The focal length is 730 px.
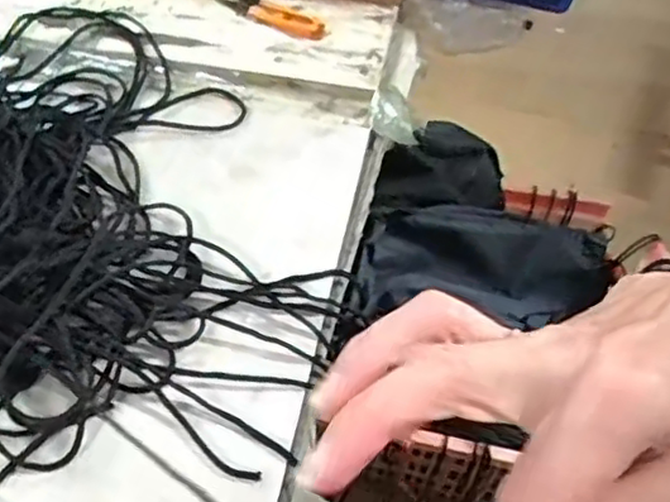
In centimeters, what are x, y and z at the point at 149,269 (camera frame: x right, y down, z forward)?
(-11.6, 1.2, 45.1)

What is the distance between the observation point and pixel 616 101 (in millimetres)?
1567

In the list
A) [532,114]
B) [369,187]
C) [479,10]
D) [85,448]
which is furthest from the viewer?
[479,10]

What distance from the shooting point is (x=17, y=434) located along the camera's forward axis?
15.42 inches

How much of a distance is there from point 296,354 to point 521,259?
661 mm

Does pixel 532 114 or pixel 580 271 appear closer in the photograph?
pixel 580 271

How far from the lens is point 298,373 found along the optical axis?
0.429 meters

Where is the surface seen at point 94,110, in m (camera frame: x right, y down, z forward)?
(-0.181, -0.105, 0.543)

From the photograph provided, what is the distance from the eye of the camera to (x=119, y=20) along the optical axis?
0.591m

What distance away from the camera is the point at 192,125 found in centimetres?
53.8

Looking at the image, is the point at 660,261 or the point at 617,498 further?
the point at 660,261

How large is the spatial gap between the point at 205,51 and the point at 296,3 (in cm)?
9.1

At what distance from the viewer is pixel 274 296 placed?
17.66 inches

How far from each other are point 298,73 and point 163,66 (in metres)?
0.107

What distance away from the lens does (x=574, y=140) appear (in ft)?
5.348

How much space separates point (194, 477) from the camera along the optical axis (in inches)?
15.06

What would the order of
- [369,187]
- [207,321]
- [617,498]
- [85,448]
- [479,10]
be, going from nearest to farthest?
[617,498] < [85,448] < [207,321] < [369,187] < [479,10]

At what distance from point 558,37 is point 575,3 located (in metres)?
0.214

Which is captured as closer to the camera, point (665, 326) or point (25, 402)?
point (665, 326)

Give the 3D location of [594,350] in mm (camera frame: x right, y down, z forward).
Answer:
(76, 29, 218)

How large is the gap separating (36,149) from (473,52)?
1.357m

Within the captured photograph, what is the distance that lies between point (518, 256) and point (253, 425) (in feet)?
2.273

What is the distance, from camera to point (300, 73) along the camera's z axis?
22.39 inches
